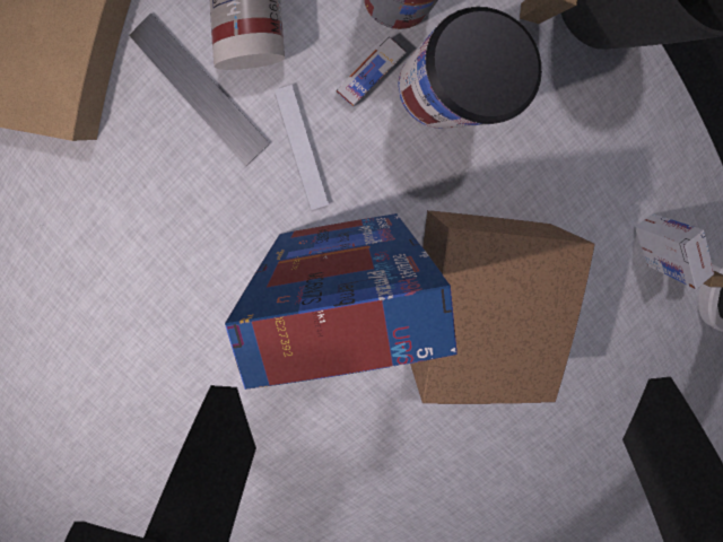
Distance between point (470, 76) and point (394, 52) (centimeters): 11.7
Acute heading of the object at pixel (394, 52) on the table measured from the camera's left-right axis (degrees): 48
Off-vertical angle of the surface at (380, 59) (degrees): 90
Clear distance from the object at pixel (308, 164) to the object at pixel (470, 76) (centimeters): 7.6
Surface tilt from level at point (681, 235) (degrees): 90
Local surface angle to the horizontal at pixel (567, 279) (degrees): 0
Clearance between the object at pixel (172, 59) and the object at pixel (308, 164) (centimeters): 1.6
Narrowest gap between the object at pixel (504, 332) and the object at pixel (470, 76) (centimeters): 6.6
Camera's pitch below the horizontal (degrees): 73
